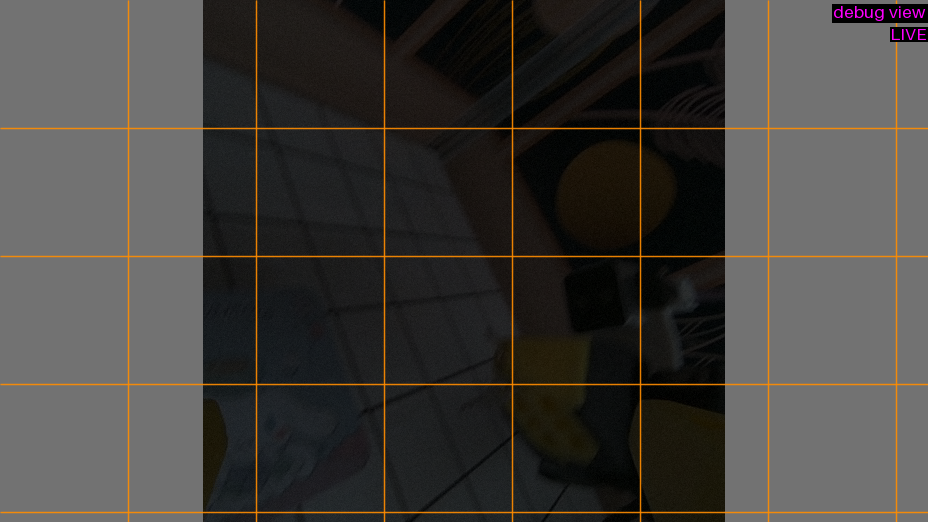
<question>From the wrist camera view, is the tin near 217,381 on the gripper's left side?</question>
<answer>yes</answer>
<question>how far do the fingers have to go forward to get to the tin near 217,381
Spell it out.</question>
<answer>eleven centimetres</answer>
